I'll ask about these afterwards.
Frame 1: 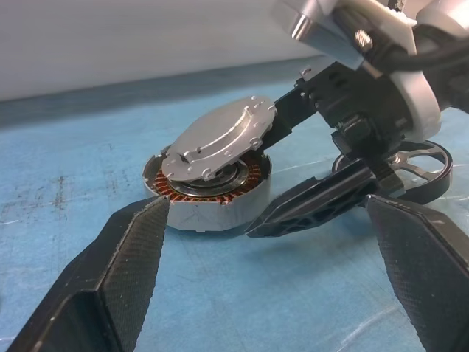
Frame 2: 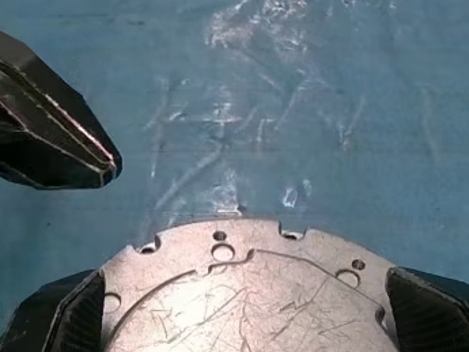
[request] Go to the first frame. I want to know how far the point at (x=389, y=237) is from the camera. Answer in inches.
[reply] It's roughly 3.5 inches from the lens.
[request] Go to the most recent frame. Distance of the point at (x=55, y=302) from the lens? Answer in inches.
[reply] Approximately 3.1 inches.
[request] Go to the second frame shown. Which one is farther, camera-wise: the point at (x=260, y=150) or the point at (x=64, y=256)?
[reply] The point at (x=260, y=150) sits farther back.
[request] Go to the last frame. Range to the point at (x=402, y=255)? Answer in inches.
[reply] I'd say 6.8 inches.
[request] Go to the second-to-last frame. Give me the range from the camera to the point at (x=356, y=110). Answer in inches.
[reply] I'd say 5.8 inches.
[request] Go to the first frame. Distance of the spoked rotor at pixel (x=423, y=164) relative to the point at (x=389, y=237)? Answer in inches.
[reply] ~6.4 inches
